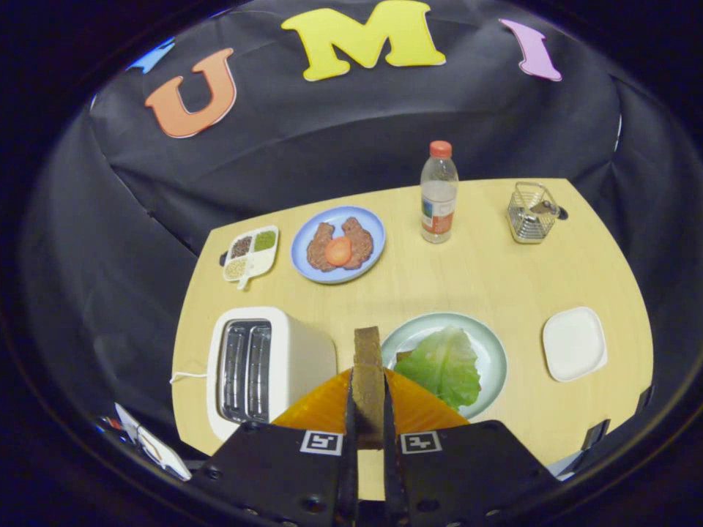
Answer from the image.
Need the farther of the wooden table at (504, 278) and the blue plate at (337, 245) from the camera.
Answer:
the blue plate
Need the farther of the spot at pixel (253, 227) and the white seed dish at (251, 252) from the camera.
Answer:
the spot at pixel (253, 227)
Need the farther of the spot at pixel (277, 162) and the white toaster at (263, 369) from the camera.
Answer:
the spot at pixel (277, 162)
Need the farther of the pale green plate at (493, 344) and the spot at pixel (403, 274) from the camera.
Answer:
the spot at pixel (403, 274)
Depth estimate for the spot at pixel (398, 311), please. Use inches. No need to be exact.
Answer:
15 in
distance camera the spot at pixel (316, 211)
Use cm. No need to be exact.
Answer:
61 cm
